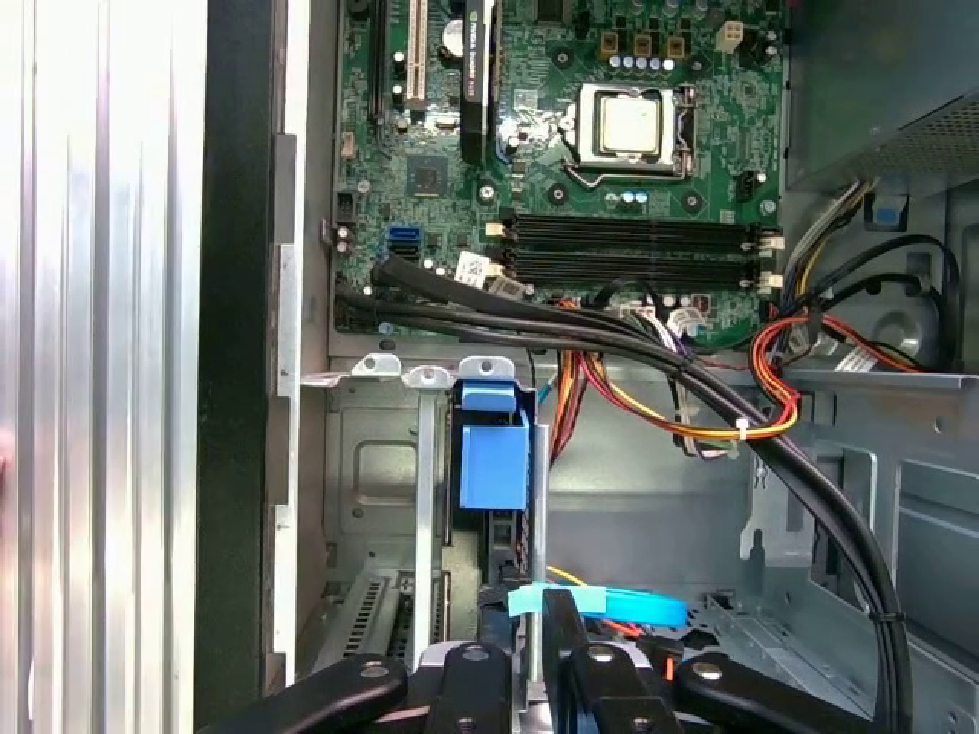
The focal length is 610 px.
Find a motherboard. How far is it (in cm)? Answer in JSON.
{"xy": [545, 152], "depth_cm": 33.0}
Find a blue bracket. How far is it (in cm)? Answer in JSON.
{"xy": [494, 480], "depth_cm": 19.0}
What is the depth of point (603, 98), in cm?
32.7
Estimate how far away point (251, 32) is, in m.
0.167
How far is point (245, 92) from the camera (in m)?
0.167
